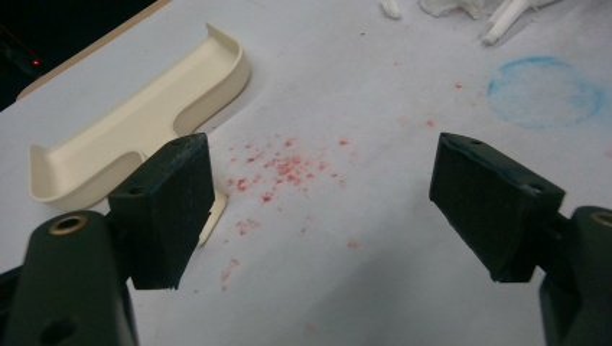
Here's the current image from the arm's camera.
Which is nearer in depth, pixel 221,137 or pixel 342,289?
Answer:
Pixel 342,289.
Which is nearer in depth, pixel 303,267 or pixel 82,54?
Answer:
Pixel 303,267.
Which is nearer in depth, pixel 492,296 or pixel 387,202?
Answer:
Pixel 492,296.
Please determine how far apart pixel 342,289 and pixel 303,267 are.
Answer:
About 2.0 centimeters.
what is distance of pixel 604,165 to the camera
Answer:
About 12.4 centimeters.
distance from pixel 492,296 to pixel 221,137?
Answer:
About 16.7 centimeters.
